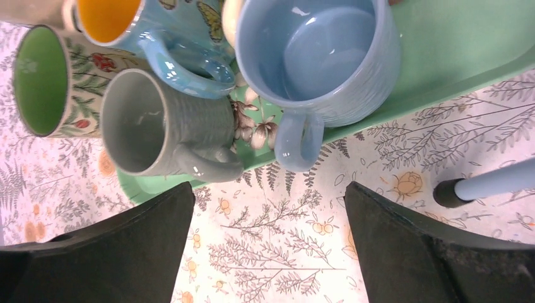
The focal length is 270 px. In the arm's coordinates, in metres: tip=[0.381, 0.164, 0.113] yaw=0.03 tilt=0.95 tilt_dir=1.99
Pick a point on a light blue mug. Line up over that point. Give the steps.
Light blue mug: at (318, 48)
Where the gripper would land: (326, 171)
Offset right in the picture ~ -0.001 m
Offset up in the picture ~ 0.104 m
Picture right, in the arm's axes = (cos(yaw), sin(yaw)) = (cos(0.03), sin(0.03)) = (1.000, 0.030)
Picture up, in the arm's axes = (-sin(yaw), cos(yaw)) = (-0.030, 1.000)
Move = offset right * picture right + offset up * picture up = -0.001 * (1.000, 0.030) + 0.104 * (-0.030, 1.000) = (-0.004, 0.104) m
Goal = tip + move = (0.381, 0.164) + (-0.004, 0.104) = (0.377, 0.268) m
Distance to move = sqrt((-0.004)**2 + 0.104**2) = 0.104 m
Lined up before the move (within 0.02 m)? 0.104 >= 0.02, so no
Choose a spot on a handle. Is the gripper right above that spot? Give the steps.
Handle: at (298, 145)
Where the gripper would land: (326, 171)
Offset right in the picture ~ 0.005 m (as if seen from straight overhead; perspective puts the point's pixel left of the landing spot)
Offset up in the picture ~ 0.023 m
Picture right, in the arm's axes = (cos(yaw), sin(yaw)) = (cos(0.03), sin(0.03)) = (1.000, 0.030)
Picture up, in the arm's axes = (-sin(yaw), cos(yaw)) = (-0.030, 1.000)
Move = offset right * picture right + offset up * picture up = 0.005 * (1.000, 0.030) + 0.023 * (-0.030, 1.000) = (0.004, 0.023) m
Goal = tip + move = (0.381, 0.164) + (0.004, 0.023) = (0.385, 0.187) m
Distance to move = sqrt(0.004**2 + 0.023**2) = 0.023 m
Lined up (within 0.02 m)? 0.023 >= 0.02, so no
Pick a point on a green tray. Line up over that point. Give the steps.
Green tray: at (469, 38)
Where the gripper would land: (326, 171)
Offset right in the picture ~ 0.105 m
Offset up in the picture ~ 0.099 m
Picture right, in the arm's axes = (cos(yaw), sin(yaw)) = (cos(0.03), sin(0.03)) = (1.000, 0.030)
Picture up, in the arm's axes = (-sin(yaw), cos(yaw)) = (-0.030, 1.000)
Move = offset right * picture right + offset up * picture up = 0.105 * (1.000, 0.030) + 0.099 * (-0.030, 1.000) = (0.102, 0.102) m
Goal = tip + move = (0.381, 0.164) + (0.102, 0.102) = (0.483, 0.266) m
Distance to move = sqrt(0.102**2 + 0.102**2) = 0.144 m
Lined up before the move (within 0.02 m)? 0.144 >= 0.02, so no
